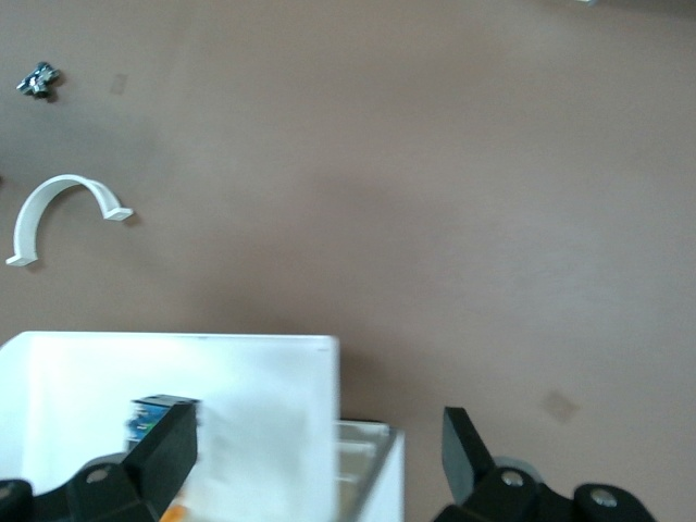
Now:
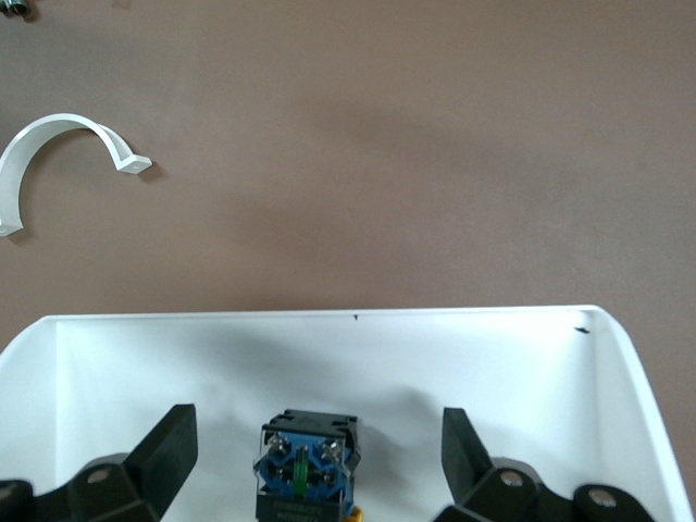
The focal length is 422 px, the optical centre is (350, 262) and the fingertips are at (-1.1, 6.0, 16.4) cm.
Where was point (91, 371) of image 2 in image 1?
[60, 377]
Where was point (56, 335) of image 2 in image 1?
[30, 347]
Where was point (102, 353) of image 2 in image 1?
[72, 364]
